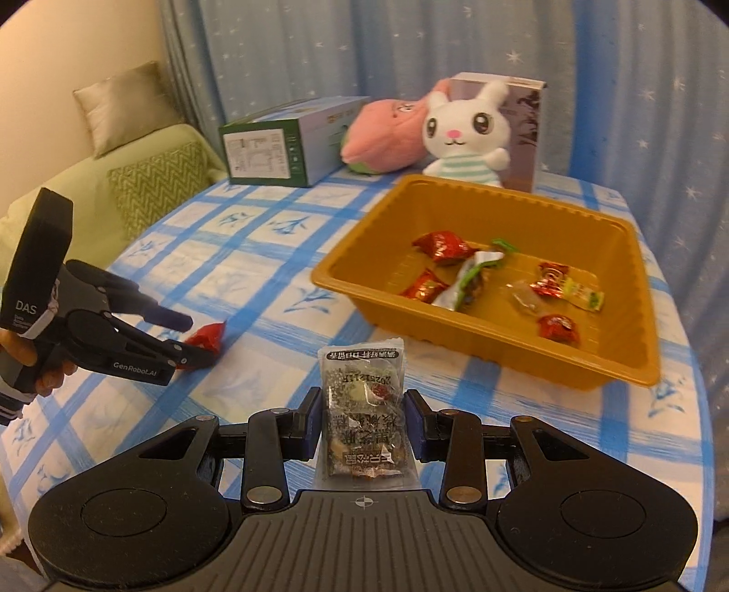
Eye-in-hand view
**Do you think pixel <99, 327> or pixel <301, 416> is closer to the camera? Return JSON.**
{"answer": "pixel <301, 416>"}

**Tell me the distance from the viewpoint to pixel <222, 79>. Report lengths in centimeters. Return JSON.**
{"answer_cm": 104.3}

**How much more distant than pixel <76, 305> is pixel <404, 160>, in centimeters? Return JSON.**
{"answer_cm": 35.9}

**Give me the range from the camera to pixel <457, 541>. Report lengths in centimeters. Return JSON.**
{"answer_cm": 4.5}

